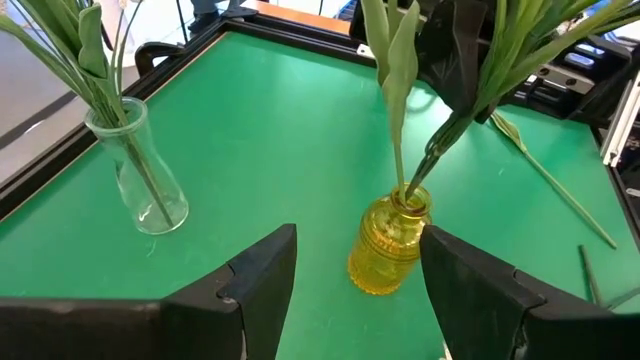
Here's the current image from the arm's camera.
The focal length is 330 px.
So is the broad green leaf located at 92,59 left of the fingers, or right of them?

left

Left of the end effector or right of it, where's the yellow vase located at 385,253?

right

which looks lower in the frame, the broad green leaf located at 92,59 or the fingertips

the fingertips

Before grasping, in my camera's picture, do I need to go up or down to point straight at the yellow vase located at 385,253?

down

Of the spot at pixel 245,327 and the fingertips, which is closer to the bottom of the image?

the spot at pixel 245,327

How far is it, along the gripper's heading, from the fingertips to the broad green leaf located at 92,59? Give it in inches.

approx. 4.4 inches

